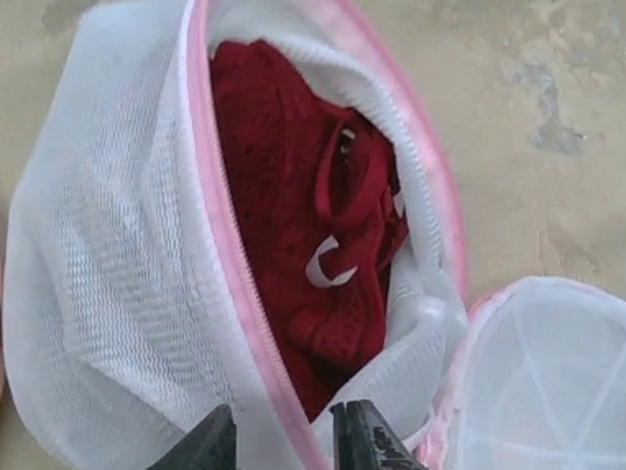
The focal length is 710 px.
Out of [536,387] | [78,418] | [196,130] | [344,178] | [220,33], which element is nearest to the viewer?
[196,130]

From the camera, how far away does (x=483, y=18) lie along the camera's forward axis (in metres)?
0.387

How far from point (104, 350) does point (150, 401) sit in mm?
17

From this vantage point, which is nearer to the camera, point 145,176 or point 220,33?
point 145,176

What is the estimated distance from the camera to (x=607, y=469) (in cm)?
30.7

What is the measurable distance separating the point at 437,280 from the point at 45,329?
126 mm

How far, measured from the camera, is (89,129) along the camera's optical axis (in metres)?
0.184

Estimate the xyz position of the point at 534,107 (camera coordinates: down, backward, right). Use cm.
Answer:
(-6.6, -37.5, 11.7)

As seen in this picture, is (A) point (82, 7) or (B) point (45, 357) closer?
(B) point (45, 357)

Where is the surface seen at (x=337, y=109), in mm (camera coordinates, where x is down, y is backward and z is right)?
(-40, -235, 8)

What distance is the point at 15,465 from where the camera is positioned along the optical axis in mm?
241

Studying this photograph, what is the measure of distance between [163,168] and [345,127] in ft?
0.292

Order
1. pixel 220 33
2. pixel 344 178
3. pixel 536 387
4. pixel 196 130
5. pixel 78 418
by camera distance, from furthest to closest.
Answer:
pixel 536 387, pixel 344 178, pixel 220 33, pixel 78 418, pixel 196 130

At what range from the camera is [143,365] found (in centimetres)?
16.6

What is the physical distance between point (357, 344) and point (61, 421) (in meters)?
0.091

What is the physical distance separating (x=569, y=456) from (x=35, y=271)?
0.778 feet

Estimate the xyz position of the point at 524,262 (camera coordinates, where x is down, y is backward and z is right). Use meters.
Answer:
(0.013, -0.337, 0.102)

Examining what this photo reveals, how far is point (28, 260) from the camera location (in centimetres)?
19.9

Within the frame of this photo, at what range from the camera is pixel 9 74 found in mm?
295

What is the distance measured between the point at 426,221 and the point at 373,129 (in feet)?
0.118

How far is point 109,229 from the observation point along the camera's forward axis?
17.1 cm

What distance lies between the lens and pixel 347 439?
4.70 inches

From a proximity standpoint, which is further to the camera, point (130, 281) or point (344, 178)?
point (344, 178)
